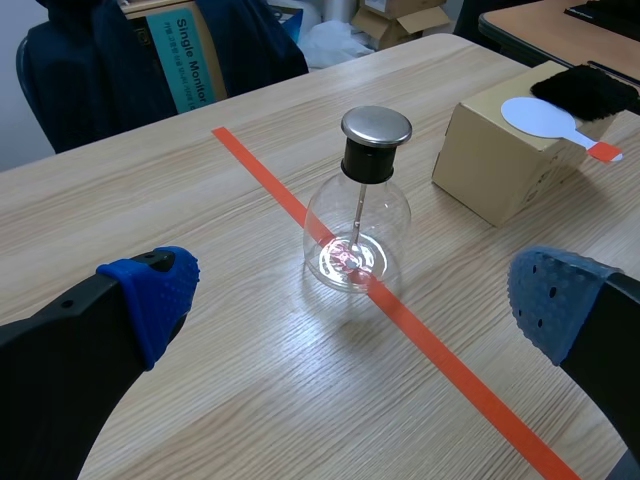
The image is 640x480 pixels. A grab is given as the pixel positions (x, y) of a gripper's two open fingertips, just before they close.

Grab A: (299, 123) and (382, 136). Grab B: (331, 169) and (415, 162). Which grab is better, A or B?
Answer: B

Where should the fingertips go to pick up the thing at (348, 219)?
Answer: [[330, 152], [410, 175]]

